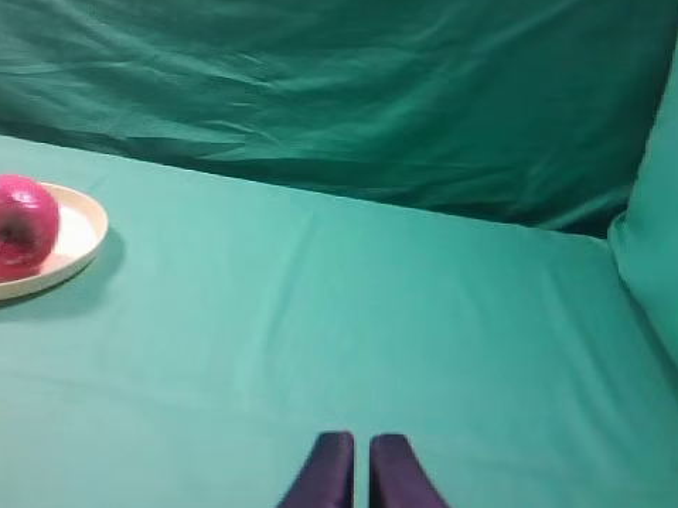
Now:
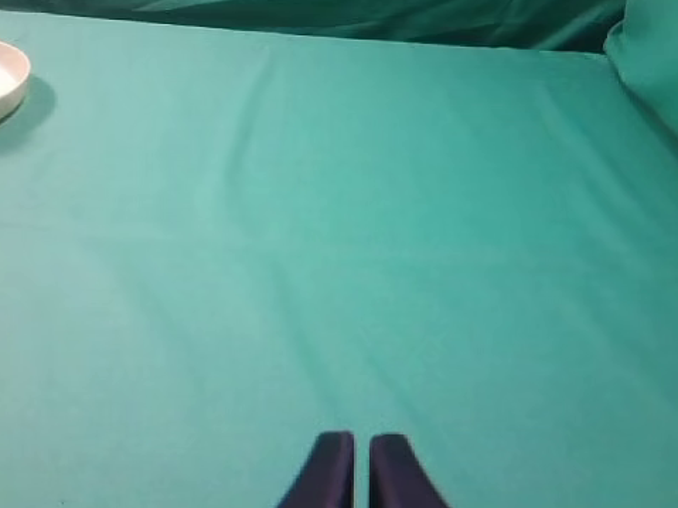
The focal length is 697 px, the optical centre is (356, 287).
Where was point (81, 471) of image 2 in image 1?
out of view
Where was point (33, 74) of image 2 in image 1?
[109, 228]
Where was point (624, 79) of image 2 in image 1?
[621, 273]
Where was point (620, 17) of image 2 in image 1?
[624, 208]
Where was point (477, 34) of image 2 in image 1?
[496, 207]
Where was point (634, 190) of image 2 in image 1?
[618, 392]
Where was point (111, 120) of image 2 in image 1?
[171, 279]
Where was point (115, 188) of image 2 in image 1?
[171, 353]
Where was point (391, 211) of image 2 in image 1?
[404, 396]
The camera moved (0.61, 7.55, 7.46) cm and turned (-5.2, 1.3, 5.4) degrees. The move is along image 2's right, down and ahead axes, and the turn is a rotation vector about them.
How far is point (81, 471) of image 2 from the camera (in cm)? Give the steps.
In image 1: out of view, so can't triangulate
Depth by eye ≈ 27.2 cm
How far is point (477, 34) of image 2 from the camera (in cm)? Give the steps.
In image 1: (496, 207)
Lens distortion: small
Corrected for the turn = (496, 207) rotated by (5.2, -1.3, -5.4) degrees = (470, 130)
Shift in y = 130 - 34 = 96 px
Pixels from centre = 130 - 287 = -157 px
Depth = (focal length × move down - pixels from centre × move ahead) / shift = (697 × 7.55 - (-157) × 7.46) / 96 = (5262.35 - (-1171.22)) / 96 = 6433.57 / 96 = 67.0 cm
